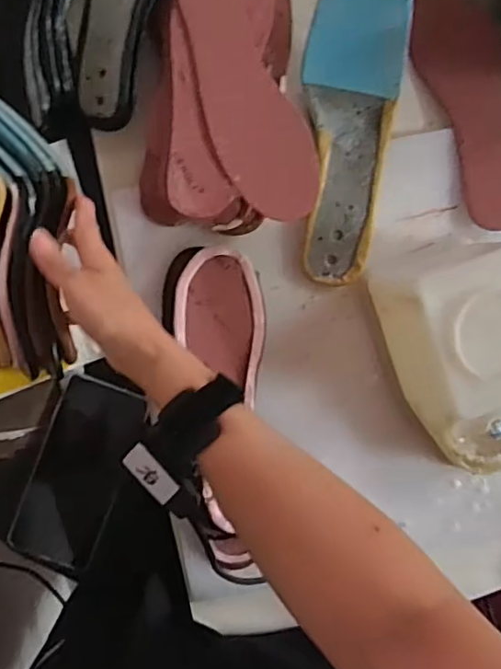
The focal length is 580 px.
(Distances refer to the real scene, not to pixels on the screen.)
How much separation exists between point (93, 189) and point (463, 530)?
1.508 feet

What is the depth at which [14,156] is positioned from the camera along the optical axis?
41.5 centimetres

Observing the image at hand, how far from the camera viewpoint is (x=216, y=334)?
0.49 metres

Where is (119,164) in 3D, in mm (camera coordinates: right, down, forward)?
(-116, -151, 496)

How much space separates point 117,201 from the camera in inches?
19.72

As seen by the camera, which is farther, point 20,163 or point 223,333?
point 223,333

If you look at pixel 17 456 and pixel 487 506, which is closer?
pixel 17 456

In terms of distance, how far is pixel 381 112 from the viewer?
0.52 metres

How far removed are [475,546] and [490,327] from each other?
0.25m

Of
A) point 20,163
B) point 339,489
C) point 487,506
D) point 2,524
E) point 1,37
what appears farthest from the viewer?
point 487,506

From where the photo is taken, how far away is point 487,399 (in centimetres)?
45.9

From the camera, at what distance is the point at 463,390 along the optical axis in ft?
1.47

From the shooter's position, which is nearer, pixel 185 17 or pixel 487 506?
pixel 185 17

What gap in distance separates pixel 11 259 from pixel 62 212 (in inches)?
2.16

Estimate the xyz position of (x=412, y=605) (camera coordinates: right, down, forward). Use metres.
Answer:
(0.078, 0.132, 0.312)

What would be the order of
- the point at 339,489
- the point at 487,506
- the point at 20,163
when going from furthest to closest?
1. the point at 487,506
2. the point at 20,163
3. the point at 339,489

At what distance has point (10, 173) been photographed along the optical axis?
1.376 ft

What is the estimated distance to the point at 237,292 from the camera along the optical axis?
498 millimetres

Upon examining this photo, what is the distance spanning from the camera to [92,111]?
1.555ft

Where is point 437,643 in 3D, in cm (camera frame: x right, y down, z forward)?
(8.7, 14.6, 30.4)

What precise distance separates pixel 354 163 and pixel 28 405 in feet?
1.17

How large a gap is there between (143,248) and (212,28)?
0.19m

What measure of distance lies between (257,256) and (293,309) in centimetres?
5.8
